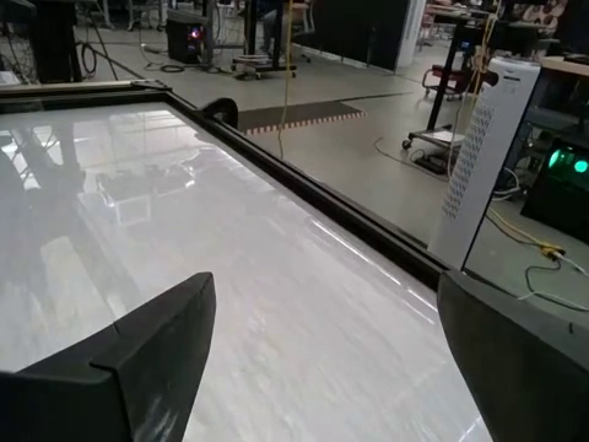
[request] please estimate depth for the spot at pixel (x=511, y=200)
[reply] 2.58 metres
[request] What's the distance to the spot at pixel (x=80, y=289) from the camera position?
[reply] 0.31 metres
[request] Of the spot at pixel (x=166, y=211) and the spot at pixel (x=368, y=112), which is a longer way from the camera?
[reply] the spot at pixel (x=368, y=112)
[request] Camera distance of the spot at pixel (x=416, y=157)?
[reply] 3.24 metres
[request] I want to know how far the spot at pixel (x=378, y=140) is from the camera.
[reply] 3.50 metres
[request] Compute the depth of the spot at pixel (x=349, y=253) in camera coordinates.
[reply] 0.39 metres
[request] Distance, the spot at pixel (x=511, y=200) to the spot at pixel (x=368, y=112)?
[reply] 2.02 metres
